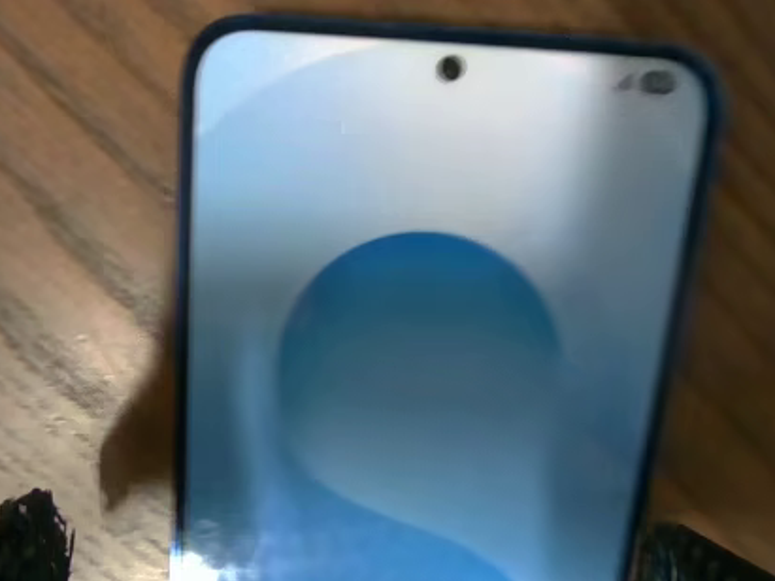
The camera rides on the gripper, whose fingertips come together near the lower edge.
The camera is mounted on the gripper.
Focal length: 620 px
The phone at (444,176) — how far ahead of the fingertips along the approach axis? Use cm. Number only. 2.3
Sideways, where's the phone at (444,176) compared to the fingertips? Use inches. right by 0.6
